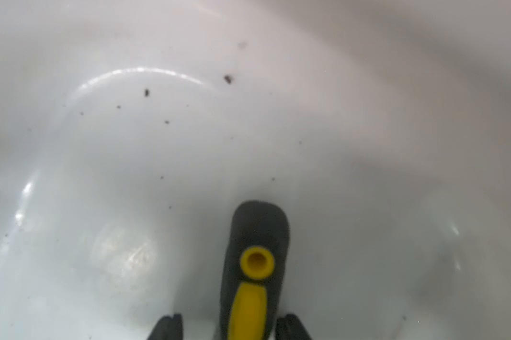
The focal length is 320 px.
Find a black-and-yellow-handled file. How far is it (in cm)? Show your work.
Pixel: (258, 241)
Edge pixels: (219, 310), (275, 319)
Size in pixels = sqrt((275 - 219)^2 + (319 - 310)^2) = 57 px
Real size ≈ 1.5 cm
Distance = focal length * real size / size in pixels = 320 * 1.5 / 57 = 8.4 cm
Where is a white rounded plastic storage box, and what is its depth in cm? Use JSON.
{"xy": [140, 104], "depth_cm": 8.4}
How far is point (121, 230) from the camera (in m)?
0.09
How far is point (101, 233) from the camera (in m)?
0.09
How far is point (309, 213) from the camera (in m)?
0.09
